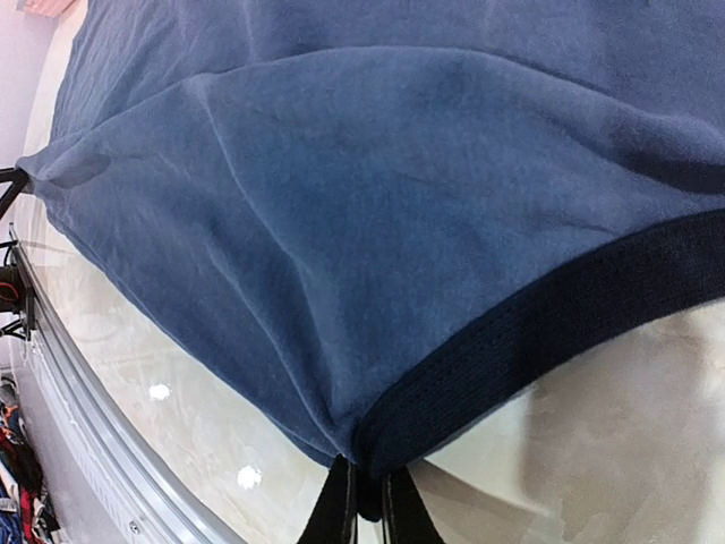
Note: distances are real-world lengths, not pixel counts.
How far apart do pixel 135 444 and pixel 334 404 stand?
162 millimetres

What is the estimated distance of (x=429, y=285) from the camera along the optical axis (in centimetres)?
9.3

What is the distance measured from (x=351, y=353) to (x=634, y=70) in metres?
0.101

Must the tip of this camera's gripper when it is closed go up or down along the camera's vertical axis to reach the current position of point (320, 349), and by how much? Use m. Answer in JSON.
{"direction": "up", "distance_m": 0.030}

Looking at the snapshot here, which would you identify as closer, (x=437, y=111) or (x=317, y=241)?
(x=437, y=111)

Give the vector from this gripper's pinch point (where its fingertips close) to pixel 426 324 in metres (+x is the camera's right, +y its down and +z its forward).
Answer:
(0.014, -0.040, 0.000)

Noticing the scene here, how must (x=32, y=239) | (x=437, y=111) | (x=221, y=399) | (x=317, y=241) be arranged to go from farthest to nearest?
(x=32, y=239) > (x=221, y=399) > (x=317, y=241) > (x=437, y=111)

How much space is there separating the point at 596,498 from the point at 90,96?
14.38 inches

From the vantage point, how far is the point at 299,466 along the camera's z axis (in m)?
0.115

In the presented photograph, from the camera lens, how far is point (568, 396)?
0.243 ft

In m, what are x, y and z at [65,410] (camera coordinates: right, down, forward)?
(-0.282, 0.132, 0.271)

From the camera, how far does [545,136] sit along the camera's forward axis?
0.246 feet

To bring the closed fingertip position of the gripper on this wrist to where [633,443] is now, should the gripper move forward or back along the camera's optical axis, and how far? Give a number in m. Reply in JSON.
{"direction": "back", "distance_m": 0.028}

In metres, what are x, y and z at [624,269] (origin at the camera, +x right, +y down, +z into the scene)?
(0.054, 0.000, 0.068)

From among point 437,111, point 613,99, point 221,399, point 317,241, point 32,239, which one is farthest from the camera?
point 32,239

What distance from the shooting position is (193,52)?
14.7cm

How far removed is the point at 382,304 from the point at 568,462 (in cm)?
6.1

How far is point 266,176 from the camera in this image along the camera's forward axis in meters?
0.114

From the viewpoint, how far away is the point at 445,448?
89 mm

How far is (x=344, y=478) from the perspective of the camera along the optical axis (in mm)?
78

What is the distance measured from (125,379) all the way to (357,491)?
167 millimetres

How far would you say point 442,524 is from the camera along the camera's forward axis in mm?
89

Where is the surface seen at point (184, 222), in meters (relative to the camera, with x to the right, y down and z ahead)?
(-0.074, -0.020, 0.146)

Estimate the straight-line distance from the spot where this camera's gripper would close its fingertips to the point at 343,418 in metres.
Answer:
0.017

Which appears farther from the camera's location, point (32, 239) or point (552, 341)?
point (32, 239)

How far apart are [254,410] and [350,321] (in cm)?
5.4

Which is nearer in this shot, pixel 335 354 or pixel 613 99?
pixel 613 99
